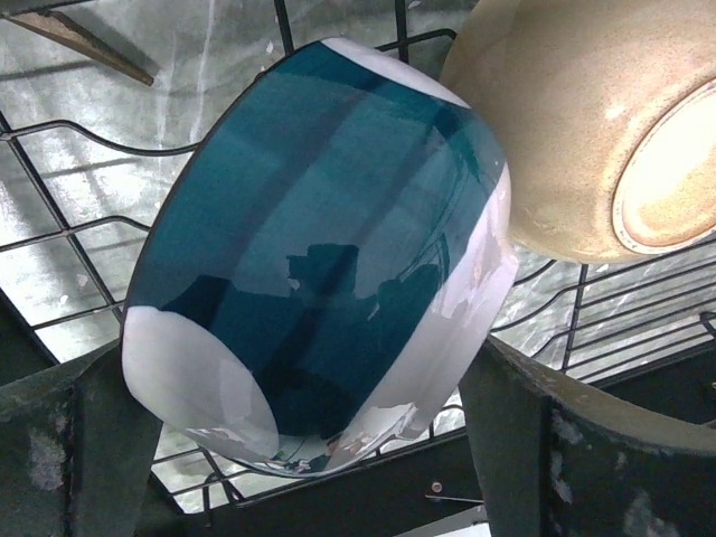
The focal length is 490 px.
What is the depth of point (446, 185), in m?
0.092
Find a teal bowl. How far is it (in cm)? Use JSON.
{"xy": [331, 224], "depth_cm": 8.6}
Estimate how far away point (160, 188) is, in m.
0.192
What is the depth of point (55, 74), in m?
0.159
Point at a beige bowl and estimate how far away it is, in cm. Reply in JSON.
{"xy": [646, 123], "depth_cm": 12.4}
